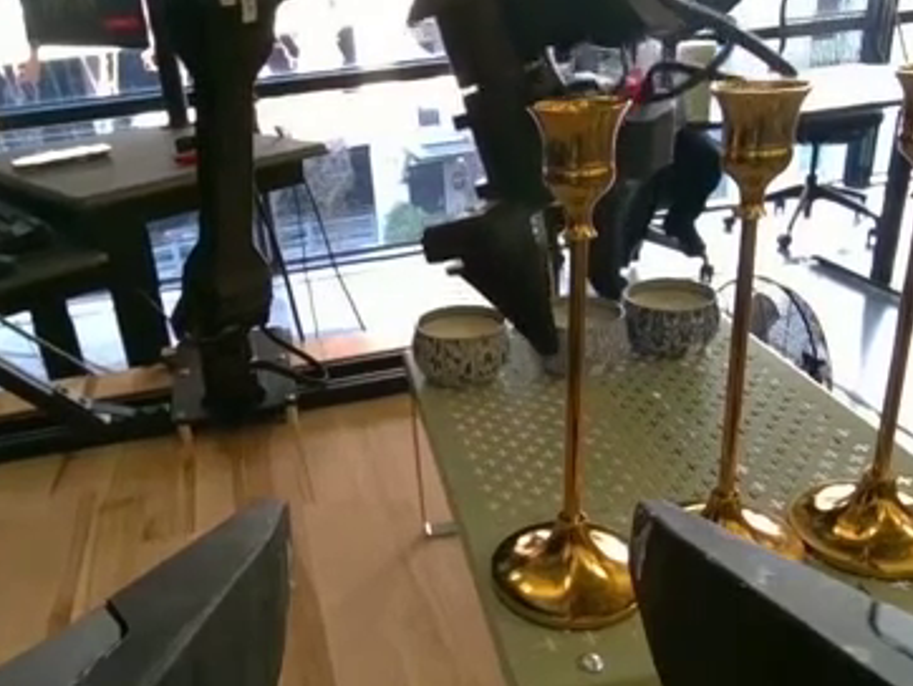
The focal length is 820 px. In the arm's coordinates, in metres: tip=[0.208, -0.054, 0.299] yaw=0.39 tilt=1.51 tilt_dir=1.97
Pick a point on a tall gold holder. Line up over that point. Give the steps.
Tall gold holder: at (762, 102)
Spot straight below the gripper: below the picture
Error right in the picture ≈ 0.111 m
Error up in the picture ≈ 0.190 m
Picture right, in the arm's axes = (cos(yaw), sin(yaw)) = (cos(0.39), sin(0.39)) = (0.925, 0.380)
Picture up, in the arm's axes = (-sin(yaw), cos(yaw)) = (-0.380, 0.925)
Move = error right × picture right + error up × picture up = 0.111 × (0.925, 0.380) + 0.190 × (-0.380, 0.925) = (0.030, 0.218) m
Goal = tip + move = (0.208, -0.054) + (0.030, 0.218) = (0.238, 0.164) m
Distance to move = √(0.030² + 0.218²) = 0.220 m
Lined up already (within 0.02 m)? 0.220 ≥ 0.02, so no
